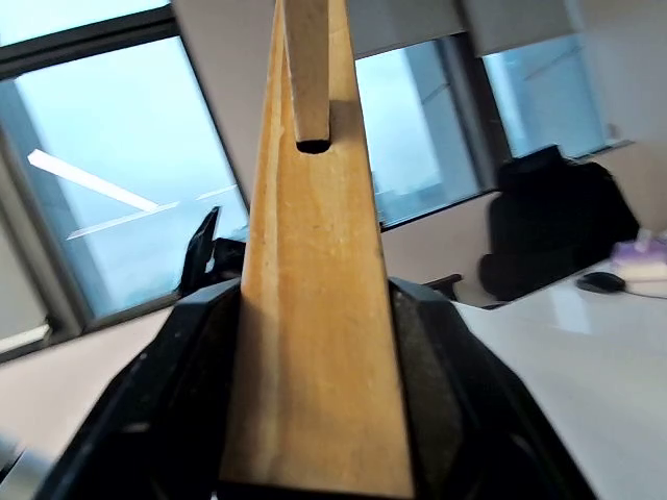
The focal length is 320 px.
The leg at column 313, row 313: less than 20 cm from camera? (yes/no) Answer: Yes.
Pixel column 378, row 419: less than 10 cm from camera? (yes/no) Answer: Yes.
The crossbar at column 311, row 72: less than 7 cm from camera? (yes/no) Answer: No.
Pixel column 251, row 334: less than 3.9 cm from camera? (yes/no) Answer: No.
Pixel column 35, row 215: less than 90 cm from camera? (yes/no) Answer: No.
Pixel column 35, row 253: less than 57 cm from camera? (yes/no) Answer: No.
